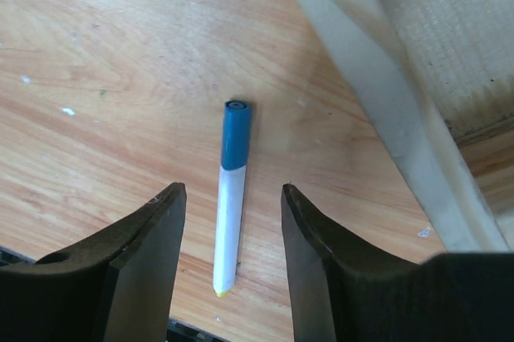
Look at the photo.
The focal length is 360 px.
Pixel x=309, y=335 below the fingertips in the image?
yes
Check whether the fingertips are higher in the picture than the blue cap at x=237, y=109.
no
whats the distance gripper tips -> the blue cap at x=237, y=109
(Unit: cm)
3.5 centimeters
